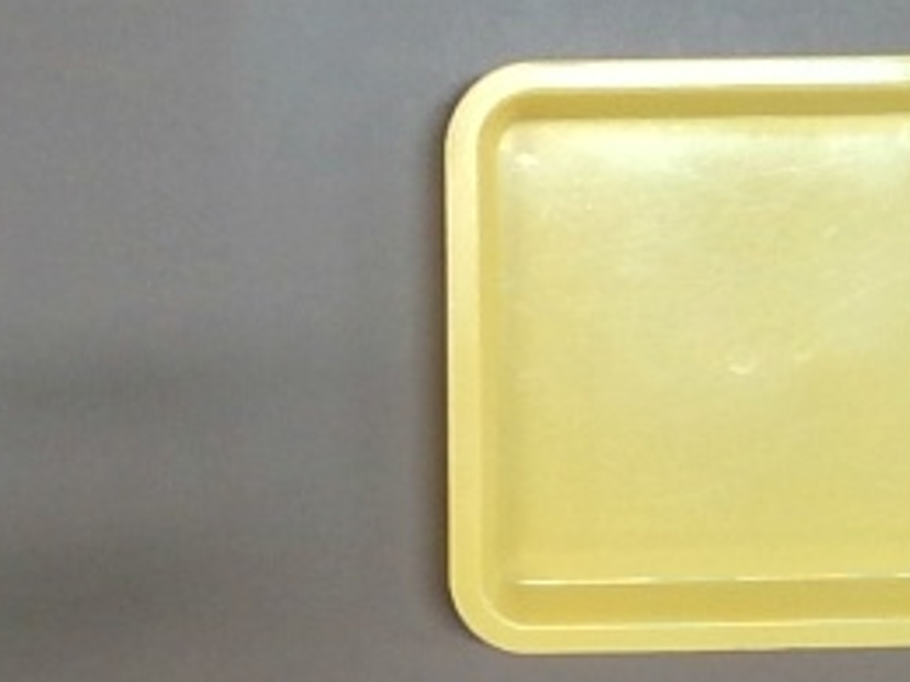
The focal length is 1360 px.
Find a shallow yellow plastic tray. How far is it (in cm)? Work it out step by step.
Location: (827, 337)
Edges: (826, 62), (837, 646)
Size in the image = sqrt((837 - 826)^2 + (646 - 62)^2) = 584 px
Actual size: about 26.2 cm
Depth = focal length * actual size / size in the image = 1360 * 26.2 / 584 = 61.0 cm
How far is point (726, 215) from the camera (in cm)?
61.1
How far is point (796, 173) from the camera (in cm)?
60.7
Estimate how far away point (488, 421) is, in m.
0.615
